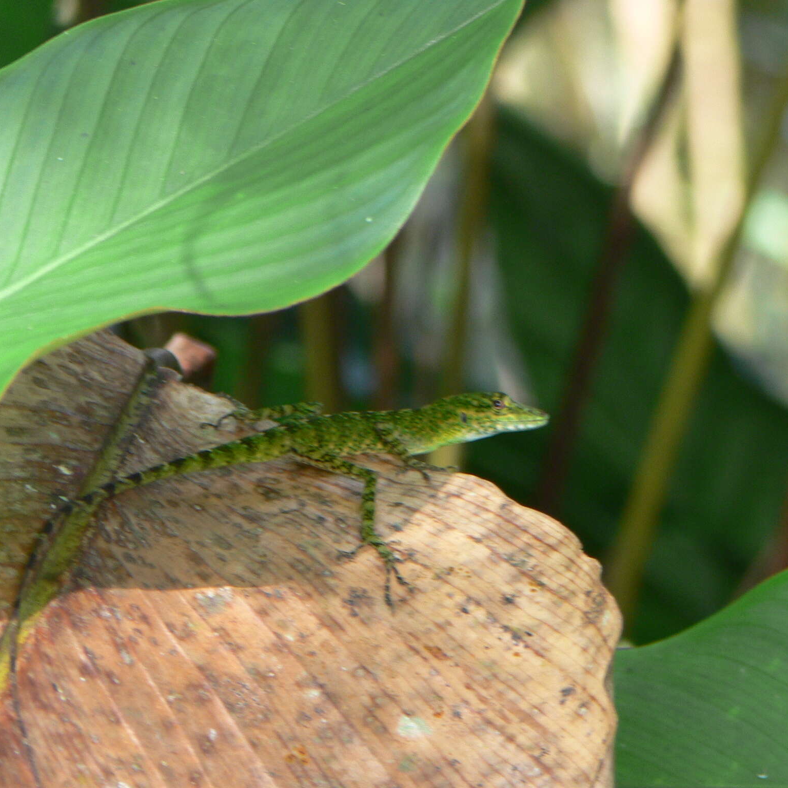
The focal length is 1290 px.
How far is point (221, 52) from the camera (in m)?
0.168
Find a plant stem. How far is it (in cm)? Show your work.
Location: (601, 298)
Edges: (543, 509), (677, 21)
Size in pixels = √((677 - 543)² + (509 - 21)²) = 506 px
Real size ≈ 10.9 cm
Depth = focal length × real size / size in pixels = 1290 × 10.9 / 506 = 27.8 cm
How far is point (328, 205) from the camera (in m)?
0.154
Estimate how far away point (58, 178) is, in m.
0.165
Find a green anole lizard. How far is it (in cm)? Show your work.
Location: (332, 451)
Edges: (67, 510), (543, 413)
Size in pixels = √((543 - 67)² + (510 - 413)²) = 486 px
Real size ≈ 7.9 cm
Depth = focal length × real size / size in pixels = 1290 × 7.9 / 486 = 21.0 cm
